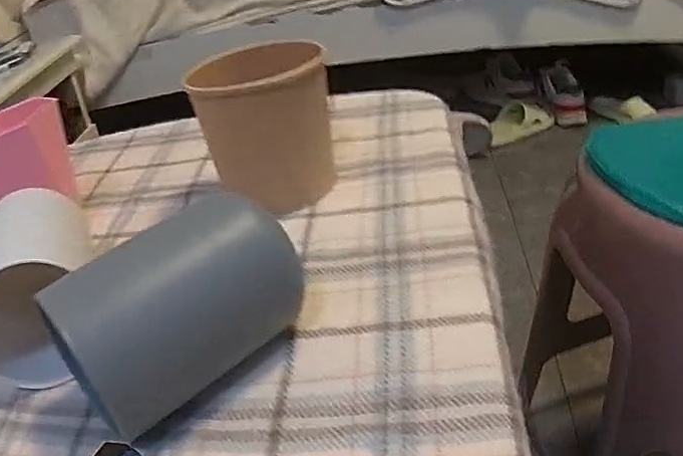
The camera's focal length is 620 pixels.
width across the tan cup seen at 257,100 ... 7.3 centimetres
distance the tan cup seen at 257,100 to the pink cup seen at 17,150 ... 15.5 centimetres
deeper object, the white paper cup seen at 34,232 vs the pink cup seen at 17,150 ... The pink cup
